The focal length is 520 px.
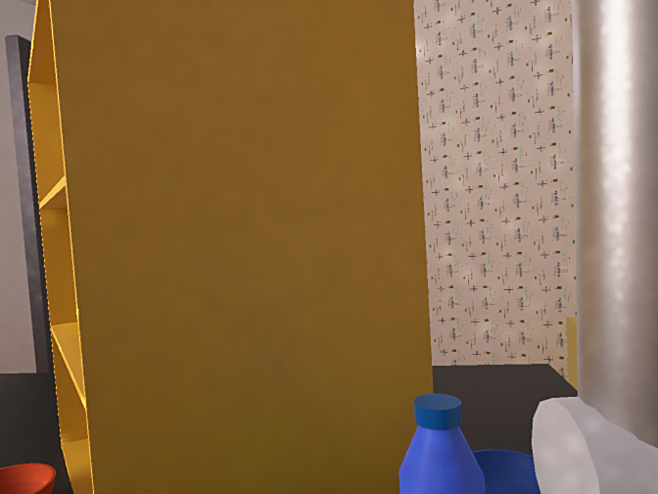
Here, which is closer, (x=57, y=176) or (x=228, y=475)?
(x=228, y=475)

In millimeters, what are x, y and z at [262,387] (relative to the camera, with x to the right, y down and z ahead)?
(-54, 114, 424)

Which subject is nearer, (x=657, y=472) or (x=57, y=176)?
(x=657, y=472)

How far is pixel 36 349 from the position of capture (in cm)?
124.0

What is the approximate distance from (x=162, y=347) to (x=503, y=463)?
0.381 m

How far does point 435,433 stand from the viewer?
334 mm

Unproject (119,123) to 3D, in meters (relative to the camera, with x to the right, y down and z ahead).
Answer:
(-0.147, -0.087, 0.361)

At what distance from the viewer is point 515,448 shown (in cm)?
62.4

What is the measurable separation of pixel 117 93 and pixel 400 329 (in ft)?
1.039

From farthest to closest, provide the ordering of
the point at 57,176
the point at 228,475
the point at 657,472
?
the point at 57,176 → the point at 228,475 → the point at 657,472

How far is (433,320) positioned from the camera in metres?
2.629

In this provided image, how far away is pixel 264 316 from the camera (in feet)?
1.389

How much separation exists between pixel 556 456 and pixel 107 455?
0.294 meters

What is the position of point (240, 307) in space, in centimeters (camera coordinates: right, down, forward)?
(-7.0, 4.8, 41.2)

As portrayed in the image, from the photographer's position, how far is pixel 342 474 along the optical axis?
466 millimetres

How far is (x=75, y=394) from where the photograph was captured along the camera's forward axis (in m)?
0.685

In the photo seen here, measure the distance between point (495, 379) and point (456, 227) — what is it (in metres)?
1.731

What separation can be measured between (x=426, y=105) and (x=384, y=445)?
2281 millimetres

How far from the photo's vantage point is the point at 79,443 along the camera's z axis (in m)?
0.678

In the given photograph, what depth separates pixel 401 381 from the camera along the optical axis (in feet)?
1.642

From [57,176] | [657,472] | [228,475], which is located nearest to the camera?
[657,472]

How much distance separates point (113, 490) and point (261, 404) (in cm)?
12.3

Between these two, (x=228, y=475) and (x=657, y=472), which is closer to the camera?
(x=657, y=472)
